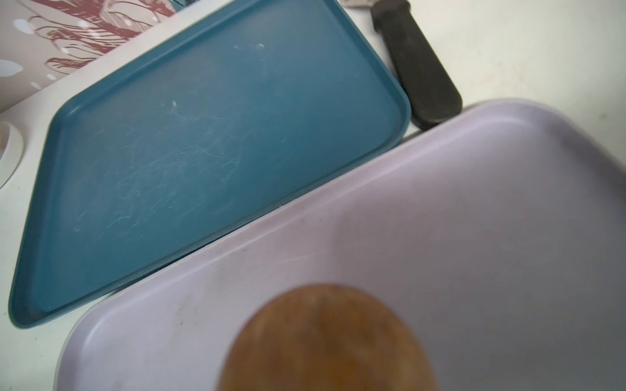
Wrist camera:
**Question:** How far off is point x=511, y=346 from whoever took this picture? Use cm. Roughly is fine. Say it as you would aloud.
**Answer:** Eleven centimetres

**Question:** Compare point x=98, y=378 with point x=126, y=28: which one is closer to the camera?
**Answer:** Point x=98, y=378

**Question:** From this vantage point, how far off is point x=453, y=16? Use cm. Roughly is fine. Say it as you would aloud.
**Answer:** Nineteen centimetres

